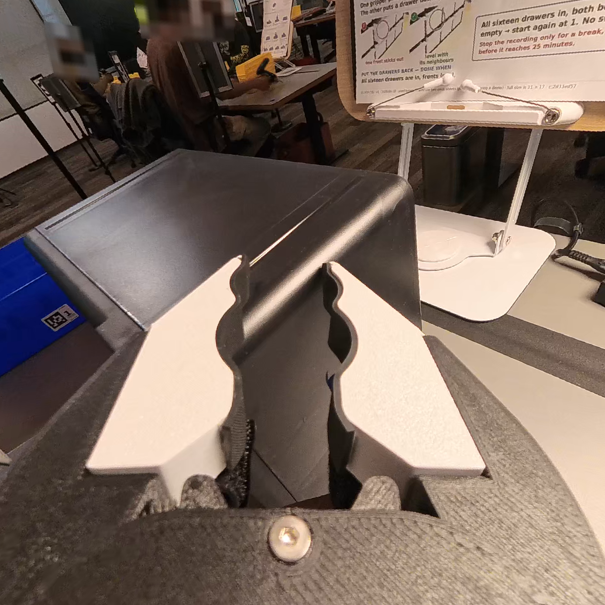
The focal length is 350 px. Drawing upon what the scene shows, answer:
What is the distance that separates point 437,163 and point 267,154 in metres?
1.56

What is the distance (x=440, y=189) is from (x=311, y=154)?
3.784ft

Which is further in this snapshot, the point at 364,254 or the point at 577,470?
the point at 577,470

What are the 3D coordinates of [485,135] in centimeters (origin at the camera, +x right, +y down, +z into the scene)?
(96.0, -88.1, 187.1)

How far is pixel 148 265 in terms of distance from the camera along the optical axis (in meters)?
0.19

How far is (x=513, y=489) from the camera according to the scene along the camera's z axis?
63mm

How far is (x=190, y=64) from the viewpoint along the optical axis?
191.2cm

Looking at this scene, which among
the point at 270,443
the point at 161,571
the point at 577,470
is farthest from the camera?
the point at 577,470

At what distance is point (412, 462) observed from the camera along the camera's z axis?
66mm

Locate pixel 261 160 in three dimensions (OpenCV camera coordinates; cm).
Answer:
(-3.1, -10.5, 25.5)

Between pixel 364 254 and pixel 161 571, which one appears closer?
pixel 161 571

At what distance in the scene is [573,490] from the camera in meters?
0.25

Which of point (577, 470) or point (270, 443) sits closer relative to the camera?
point (270, 443)

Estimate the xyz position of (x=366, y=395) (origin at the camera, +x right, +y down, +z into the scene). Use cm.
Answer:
(1.4, 2.0, 7.9)

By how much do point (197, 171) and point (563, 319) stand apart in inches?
14.14

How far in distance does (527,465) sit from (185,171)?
28.5cm

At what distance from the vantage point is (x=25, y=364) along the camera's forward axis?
51.5cm

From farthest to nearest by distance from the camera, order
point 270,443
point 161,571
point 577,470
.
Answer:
point 577,470, point 270,443, point 161,571

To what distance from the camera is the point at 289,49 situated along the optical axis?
8.253ft

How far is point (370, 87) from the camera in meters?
0.42

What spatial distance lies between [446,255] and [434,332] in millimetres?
117

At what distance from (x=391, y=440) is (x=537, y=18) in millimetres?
376

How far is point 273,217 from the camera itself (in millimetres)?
188
